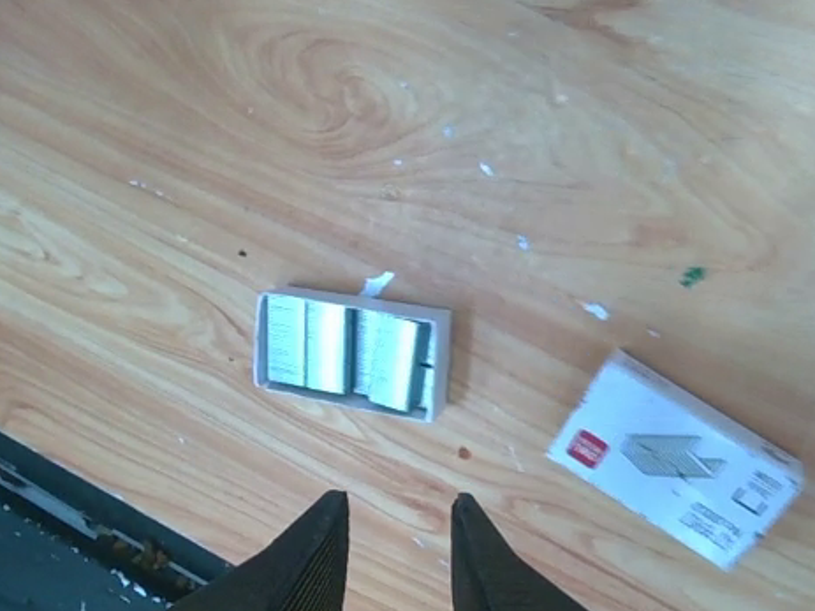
How far does the hand have to reach forward to get level with the small white staple box at (650, 442)?
3.3 cm
Please say if the small white staple box at (650, 442) is on the left or right of the tool.
right
Is the tiny white box at (432, 316) at a distance of less than 5 cm from the tips of the gripper fingers?
no
